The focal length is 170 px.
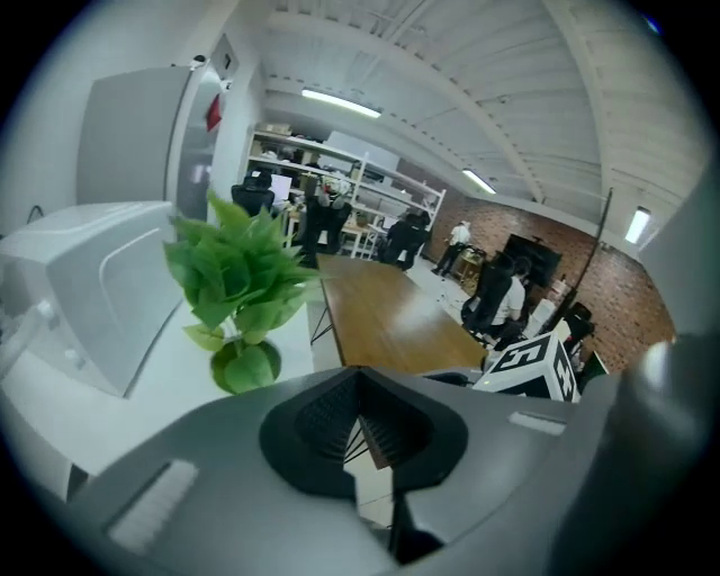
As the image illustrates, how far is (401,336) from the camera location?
0.540 m

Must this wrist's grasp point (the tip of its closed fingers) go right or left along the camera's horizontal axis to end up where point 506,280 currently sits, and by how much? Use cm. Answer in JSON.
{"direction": "right", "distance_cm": 115.9}

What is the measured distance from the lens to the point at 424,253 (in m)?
5.575

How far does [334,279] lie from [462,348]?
602 millimetres

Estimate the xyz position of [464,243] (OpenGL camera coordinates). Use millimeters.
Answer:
(2755, 1137, -4052)

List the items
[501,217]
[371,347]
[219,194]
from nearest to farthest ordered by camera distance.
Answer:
[371,347]
[219,194]
[501,217]

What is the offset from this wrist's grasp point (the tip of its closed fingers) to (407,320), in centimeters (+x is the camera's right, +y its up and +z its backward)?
(17.6, -7.9, -53.2)

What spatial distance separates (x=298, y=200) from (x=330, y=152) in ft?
3.567

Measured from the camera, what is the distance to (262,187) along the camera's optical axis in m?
1.603

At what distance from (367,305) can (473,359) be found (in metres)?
0.452

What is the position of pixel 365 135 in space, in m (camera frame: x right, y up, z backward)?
(0.085, 2.885, -2.618)

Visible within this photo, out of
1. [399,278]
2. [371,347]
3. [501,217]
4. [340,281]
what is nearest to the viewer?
[371,347]

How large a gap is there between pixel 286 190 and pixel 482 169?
430.9 centimetres

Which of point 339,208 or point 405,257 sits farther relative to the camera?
point 405,257

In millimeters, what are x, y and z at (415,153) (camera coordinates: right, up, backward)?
(1211, 2925, -3084)

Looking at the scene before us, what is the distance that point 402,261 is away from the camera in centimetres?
250.1

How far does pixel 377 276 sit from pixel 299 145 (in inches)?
109.59

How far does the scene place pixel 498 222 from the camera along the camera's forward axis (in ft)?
11.789

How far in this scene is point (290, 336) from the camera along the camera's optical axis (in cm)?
37.5

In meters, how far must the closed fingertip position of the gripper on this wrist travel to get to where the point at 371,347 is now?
0.374

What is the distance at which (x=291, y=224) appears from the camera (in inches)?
73.10

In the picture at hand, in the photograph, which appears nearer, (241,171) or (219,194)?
(219,194)

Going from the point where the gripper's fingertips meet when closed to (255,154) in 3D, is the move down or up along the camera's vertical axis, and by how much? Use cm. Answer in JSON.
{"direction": "up", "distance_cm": 202.8}

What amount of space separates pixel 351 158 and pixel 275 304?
10.617 ft

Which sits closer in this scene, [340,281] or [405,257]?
[340,281]

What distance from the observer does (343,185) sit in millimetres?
1547

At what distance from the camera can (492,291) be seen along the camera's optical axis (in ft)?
3.934
